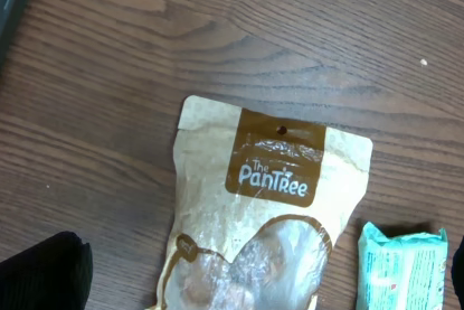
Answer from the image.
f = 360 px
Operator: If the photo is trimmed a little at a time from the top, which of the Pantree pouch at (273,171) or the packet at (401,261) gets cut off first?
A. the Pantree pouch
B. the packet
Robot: A.
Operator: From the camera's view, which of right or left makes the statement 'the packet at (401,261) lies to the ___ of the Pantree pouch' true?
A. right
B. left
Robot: A.
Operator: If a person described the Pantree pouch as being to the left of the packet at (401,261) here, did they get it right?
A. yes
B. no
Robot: A.
